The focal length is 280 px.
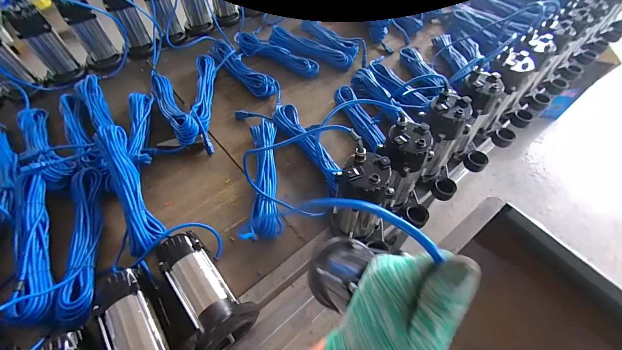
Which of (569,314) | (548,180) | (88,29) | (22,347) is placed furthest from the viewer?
(548,180)

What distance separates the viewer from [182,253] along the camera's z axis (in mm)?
568

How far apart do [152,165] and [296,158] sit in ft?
1.345

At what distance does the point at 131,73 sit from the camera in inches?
42.15

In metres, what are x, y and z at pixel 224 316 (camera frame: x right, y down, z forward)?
(-0.138, 0.225, 0.446)

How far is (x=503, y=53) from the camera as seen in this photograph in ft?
2.420

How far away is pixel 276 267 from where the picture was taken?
64.9 centimetres

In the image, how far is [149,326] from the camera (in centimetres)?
51.3

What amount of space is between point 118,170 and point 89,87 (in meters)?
0.440

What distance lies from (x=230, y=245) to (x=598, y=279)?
2.903 feet

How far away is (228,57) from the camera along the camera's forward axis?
104.4cm

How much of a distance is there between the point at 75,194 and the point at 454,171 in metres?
1.792

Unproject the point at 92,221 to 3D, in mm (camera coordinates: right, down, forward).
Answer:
(-523, 111, 674)

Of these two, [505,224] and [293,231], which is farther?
[505,224]

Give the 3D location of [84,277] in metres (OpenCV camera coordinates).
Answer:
(-0.479, 0.217, 0.594)

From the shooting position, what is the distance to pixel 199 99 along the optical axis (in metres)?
0.901

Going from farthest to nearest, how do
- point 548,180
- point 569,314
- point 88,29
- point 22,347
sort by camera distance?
point 548,180, point 88,29, point 569,314, point 22,347

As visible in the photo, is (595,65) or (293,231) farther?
(595,65)

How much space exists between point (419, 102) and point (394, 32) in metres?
0.466

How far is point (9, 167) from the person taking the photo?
759mm

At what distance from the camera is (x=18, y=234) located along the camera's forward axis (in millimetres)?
625

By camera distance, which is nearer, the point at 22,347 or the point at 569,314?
the point at 22,347

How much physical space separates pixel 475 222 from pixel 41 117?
130.7 centimetres
